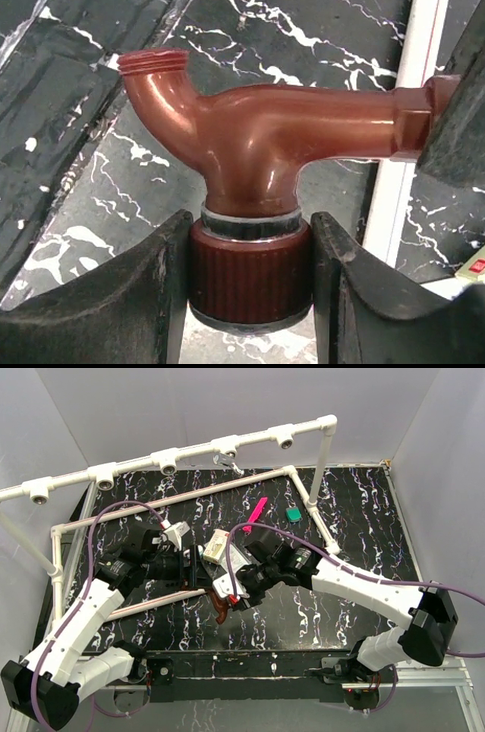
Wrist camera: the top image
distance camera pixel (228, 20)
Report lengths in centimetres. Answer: Approximately 31 cm.
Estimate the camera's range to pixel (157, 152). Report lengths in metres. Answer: 0.31 m.
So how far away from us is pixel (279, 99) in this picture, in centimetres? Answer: It's roughly 12 cm from the lens.
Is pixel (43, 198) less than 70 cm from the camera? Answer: Yep.
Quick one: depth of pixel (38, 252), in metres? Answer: Close to 0.30 m.
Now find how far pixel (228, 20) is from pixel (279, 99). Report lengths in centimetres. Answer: Best guess: 22 cm.
